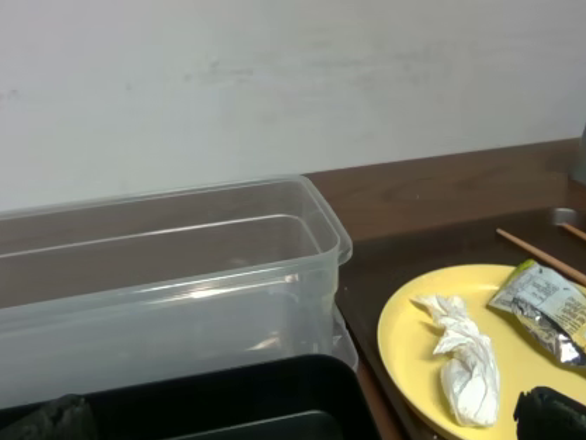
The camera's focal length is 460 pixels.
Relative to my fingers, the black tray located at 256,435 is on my left.
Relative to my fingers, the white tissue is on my right.
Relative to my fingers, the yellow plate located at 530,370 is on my right.
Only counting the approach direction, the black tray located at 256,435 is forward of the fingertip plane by 0.13 m.
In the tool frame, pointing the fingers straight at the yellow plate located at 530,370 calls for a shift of 0.15 m to the right and 0.13 m down.
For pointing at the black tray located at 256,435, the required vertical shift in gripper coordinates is down.
